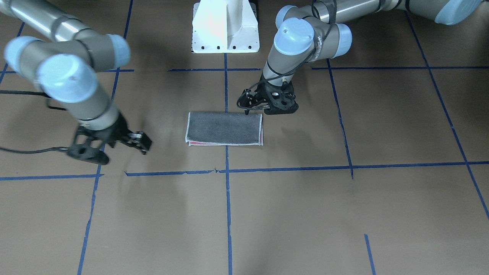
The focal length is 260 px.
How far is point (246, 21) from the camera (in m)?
1.058
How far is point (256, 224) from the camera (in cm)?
77.1
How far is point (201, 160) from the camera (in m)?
0.843
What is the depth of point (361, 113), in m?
0.946
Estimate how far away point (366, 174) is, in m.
0.848
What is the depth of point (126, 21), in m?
1.071
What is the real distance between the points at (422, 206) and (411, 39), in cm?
70.4
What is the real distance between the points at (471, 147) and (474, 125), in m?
0.099
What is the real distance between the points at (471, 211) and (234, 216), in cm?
73.1
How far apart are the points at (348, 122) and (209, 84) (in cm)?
51.2
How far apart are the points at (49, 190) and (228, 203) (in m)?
0.534
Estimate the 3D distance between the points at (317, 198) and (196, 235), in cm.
37.9
